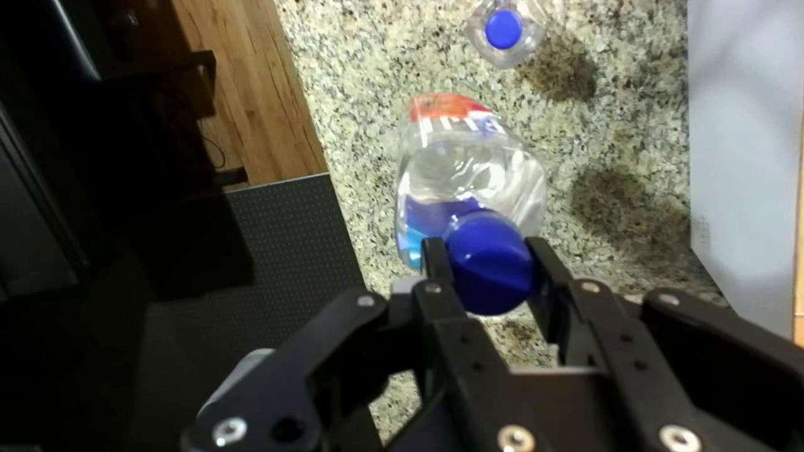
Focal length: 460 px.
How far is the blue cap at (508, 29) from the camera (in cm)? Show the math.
Actual span ≈ 2.9 cm
Edge pixels: (485, 29), (522, 29)
Span in pixels = 522 - 485 = 37 px
Depth = focal length × actual span / span in pixels = 460 × 2.9 / 37 = 36.1 cm
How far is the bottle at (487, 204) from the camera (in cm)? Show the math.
Actual span ≈ 6.6 cm
Edge pixels: (396, 200), (545, 208)
Span in pixels = √((545 - 396)² + (208 - 200)²) = 149 px
Depth = focal length × actual span / span in pixels = 460 × 6.6 / 149 = 20.4 cm
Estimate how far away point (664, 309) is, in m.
0.117
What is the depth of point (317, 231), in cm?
170.5
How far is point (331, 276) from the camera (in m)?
1.775
